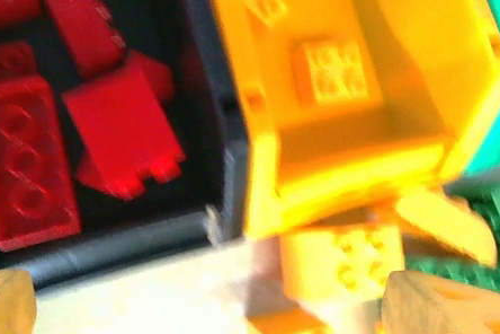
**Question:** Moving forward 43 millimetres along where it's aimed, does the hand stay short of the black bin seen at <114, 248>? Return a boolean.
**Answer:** true

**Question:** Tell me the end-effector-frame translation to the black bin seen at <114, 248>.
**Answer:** left: 39 millimetres, down: 63 millimetres and forward: 67 millimetres

